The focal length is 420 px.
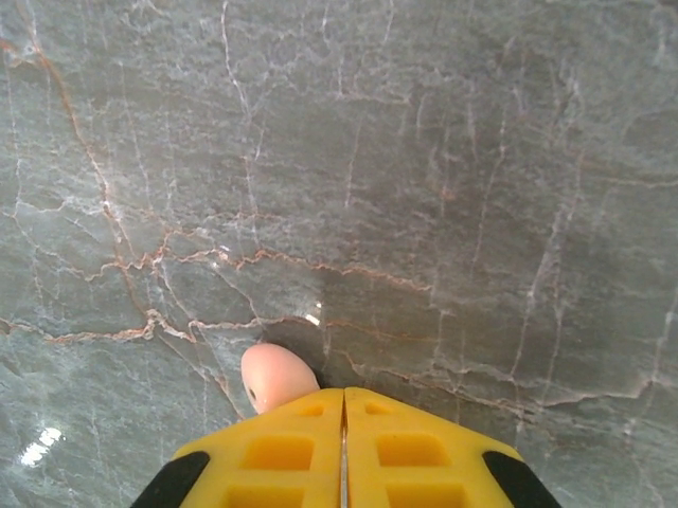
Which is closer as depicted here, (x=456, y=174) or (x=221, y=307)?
(x=456, y=174)

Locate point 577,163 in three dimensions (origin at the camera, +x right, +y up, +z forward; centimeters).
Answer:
(3.8, 1.4, 6.6)

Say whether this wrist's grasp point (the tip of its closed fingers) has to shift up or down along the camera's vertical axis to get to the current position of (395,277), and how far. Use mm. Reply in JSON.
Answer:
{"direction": "up", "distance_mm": 30}

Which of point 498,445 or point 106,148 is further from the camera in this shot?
point 106,148

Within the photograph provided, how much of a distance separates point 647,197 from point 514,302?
27mm

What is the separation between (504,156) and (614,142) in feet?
0.05

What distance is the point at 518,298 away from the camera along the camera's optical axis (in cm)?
7.5

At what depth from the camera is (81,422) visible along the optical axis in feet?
0.41

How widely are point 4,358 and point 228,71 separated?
0.12m

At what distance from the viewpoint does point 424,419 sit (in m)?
0.07

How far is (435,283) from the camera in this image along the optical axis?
0.08 m

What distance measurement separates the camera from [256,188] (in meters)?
0.08

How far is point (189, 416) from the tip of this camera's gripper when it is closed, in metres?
0.05

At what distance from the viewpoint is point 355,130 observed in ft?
0.25

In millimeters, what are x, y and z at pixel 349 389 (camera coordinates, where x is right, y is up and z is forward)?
(1, -29, 86)

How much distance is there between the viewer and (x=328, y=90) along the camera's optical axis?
74 mm

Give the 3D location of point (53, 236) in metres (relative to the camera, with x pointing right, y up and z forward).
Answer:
(-0.074, 0.004, 0.105)

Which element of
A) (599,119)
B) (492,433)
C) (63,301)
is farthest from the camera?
(63,301)

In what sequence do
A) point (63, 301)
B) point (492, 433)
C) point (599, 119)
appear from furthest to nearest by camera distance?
point (63, 301), point (492, 433), point (599, 119)

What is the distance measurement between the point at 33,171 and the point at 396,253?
9.1 cm

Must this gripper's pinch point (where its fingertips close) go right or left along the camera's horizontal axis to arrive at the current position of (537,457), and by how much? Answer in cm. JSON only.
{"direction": "right", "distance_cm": 3.9}

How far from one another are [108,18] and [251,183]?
4.4cm

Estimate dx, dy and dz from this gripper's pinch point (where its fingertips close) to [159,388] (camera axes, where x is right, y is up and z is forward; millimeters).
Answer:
(-50, -2, 17)

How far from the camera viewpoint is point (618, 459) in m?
0.08

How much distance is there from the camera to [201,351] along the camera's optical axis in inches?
4.02
